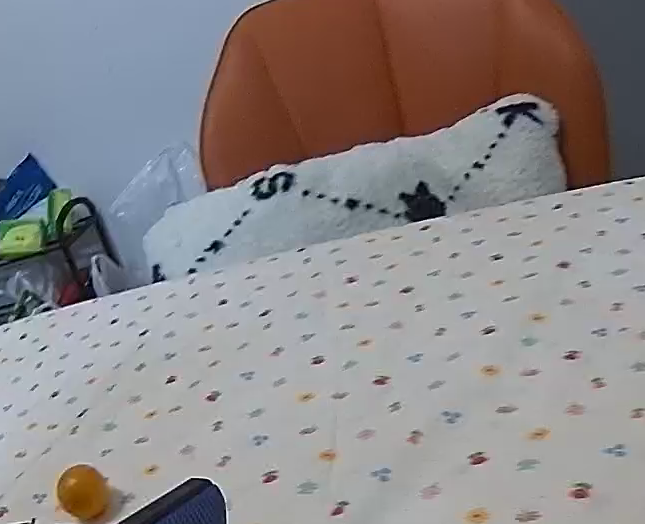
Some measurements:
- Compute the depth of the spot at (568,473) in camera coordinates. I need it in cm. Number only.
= 24.6
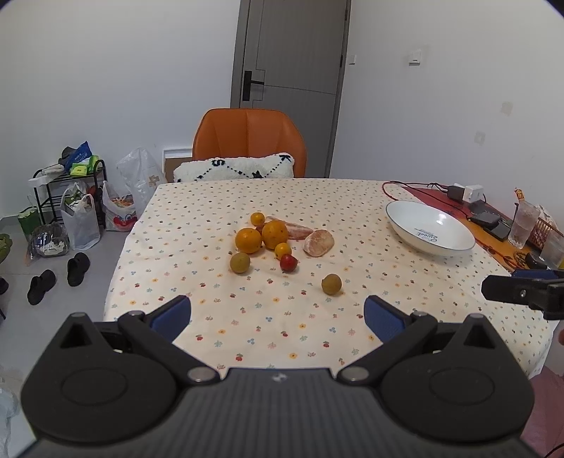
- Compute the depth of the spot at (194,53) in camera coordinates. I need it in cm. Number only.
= 146.7
